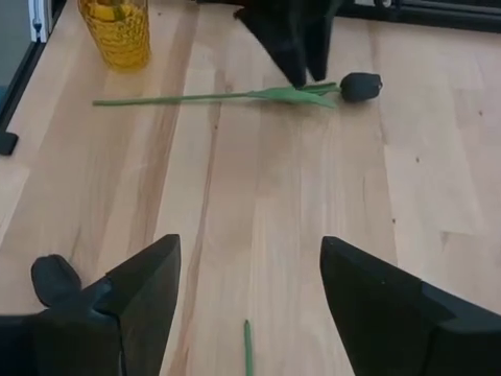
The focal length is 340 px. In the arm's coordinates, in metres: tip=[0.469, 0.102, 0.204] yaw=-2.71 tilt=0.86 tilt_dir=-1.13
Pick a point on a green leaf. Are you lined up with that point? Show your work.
Green leaf: pixel (281, 94)
Where the gripper would land if lowered straight down: (237, 326)
Offset right in the picture ≈ 0.057 m
Offset up in the picture ≈ 0.247 m
Picture right, in the arm's axes = (cos(yaw), sin(yaw)) = (cos(-2.71), sin(-2.71)) = (-0.908, -0.418)
Picture up, in the arm's axes = (-sin(yaw), cos(yaw)) = (0.418, -0.908)
Move = offset right × picture right + offset up × picture up = 0.057 × (-0.908, -0.418) + 0.247 × (0.418, -0.908) = (0.051, -0.248) m
Goal = tip + move = (0.469, 0.102) + (0.051, -0.248) = (0.520, -0.146) m
Distance to move = √(0.051² + (-0.248)²) = 0.253 m
Lined up (within 0.02 m)? 0.253 ≥ 0.02, so no
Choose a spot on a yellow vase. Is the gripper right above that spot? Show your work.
Yellow vase: pixel (117, 17)
Where the gripper would land if lowered straight down: (237, 326)
Offset right in the picture ≈ -0.121 m
Offset up in the picture ≈ 0.291 m
Picture right, in the arm's axes = (cos(yaw), sin(yaw)) = (cos(-2.71), sin(-2.71)) = (-0.908, -0.418)
Picture up, in the arm's axes = (-sin(yaw), cos(yaw)) = (0.418, -0.908)
Move = offset right × picture right + offset up × picture up = -0.121 × (-0.908, -0.418) + 0.291 × (0.418, -0.908) = (0.232, -0.214) m
Goal = tip + move = (0.469, 0.102) + (0.232, -0.214) = (0.701, -0.112) m
Distance to move = √(0.232² + (-0.214)²) = 0.316 m
Lined up (within 0.02 m)? 0.316 ≥ 0.02, so no
